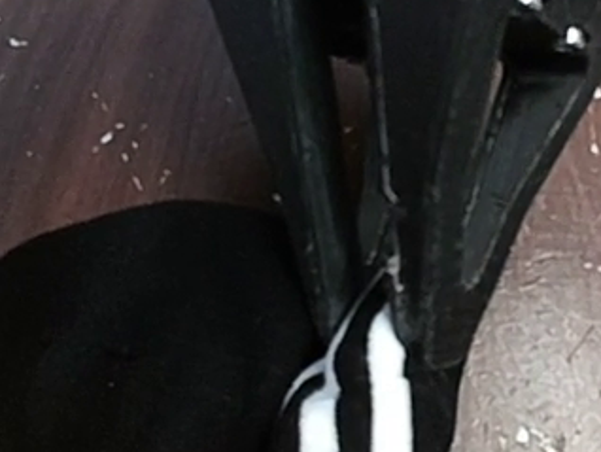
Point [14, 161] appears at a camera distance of 15.6 centimeters.
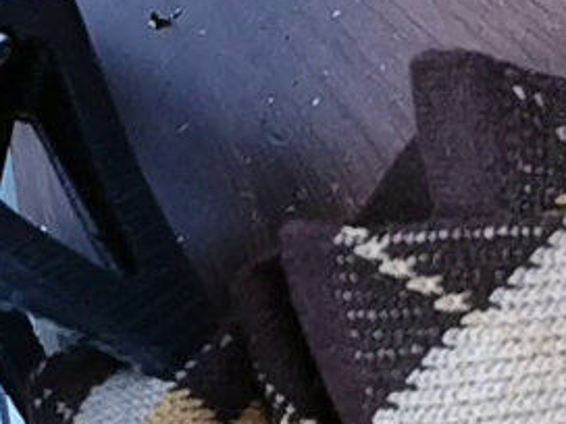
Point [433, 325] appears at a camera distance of 7.4 centimeters.
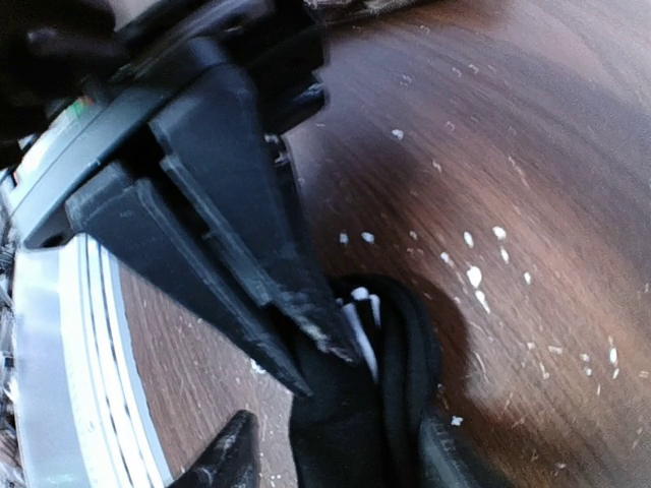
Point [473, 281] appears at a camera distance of 9.8 centimeters.
